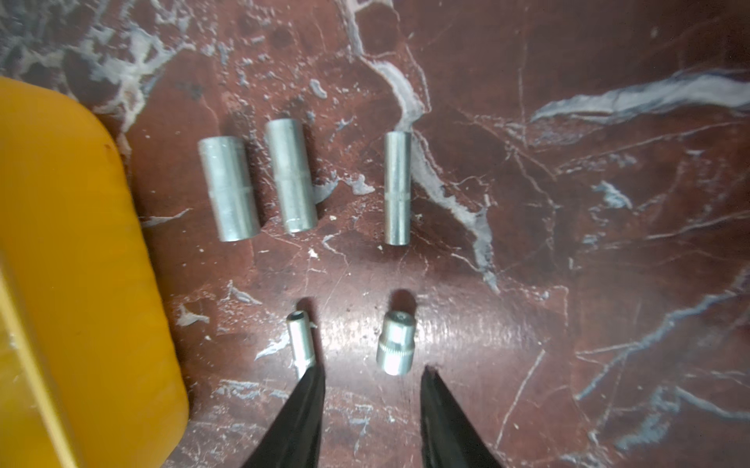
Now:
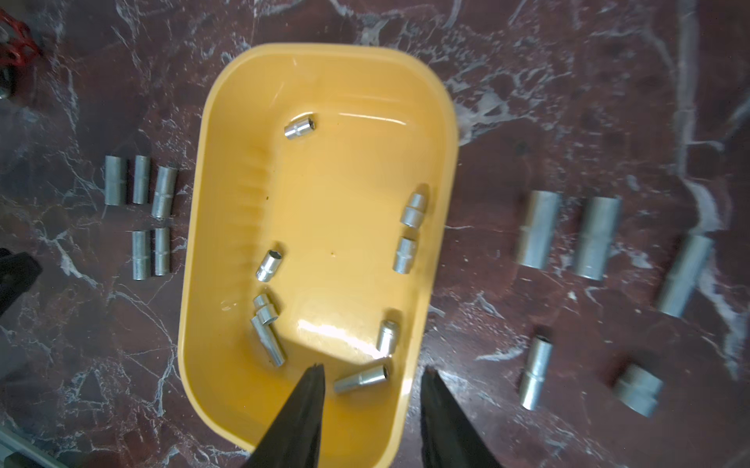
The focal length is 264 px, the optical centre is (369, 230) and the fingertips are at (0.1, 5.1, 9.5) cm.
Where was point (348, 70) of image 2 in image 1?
out of view
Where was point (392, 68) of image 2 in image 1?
out of view
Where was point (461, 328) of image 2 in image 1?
[229, 329]
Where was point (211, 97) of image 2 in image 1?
out of view
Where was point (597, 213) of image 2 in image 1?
[275, 145]
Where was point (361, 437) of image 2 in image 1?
out of view
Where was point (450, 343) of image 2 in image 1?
[227, 348]
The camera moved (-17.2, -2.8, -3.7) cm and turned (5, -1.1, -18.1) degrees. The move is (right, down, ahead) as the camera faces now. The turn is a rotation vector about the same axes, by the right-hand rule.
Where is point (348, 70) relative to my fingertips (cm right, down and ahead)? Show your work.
Match in image 1: out of view, so can't triangulate
Estimated depth ≈ 16.0 cm
Right of the camera ≈ -1.2 cm
Down from the camera ≈ -9.1 cm
Offset = (right, down, depth) - fingertips = (-1.2, -9.1, 16.0) - (0.1, 5.1, 9.5) = (-1.3, -14.2, 6.5) cm
Is that point where the fingertips would close? no
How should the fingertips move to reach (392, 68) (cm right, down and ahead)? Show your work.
Match in image 1: out of view, so can't triangulate
Estimated depth ≈ 14.5 cm
Right of the camera ≈ 1.3 cm
Down from the camera ≈ -8.4 cm
Offset = (right, down, depth) - fingertips = (1.3, -8.4, 14.5) - (0.1, 5.1, 9.5) = (1.2, -13.5, 5.0) cm
Is that point where the fingertips would close? no
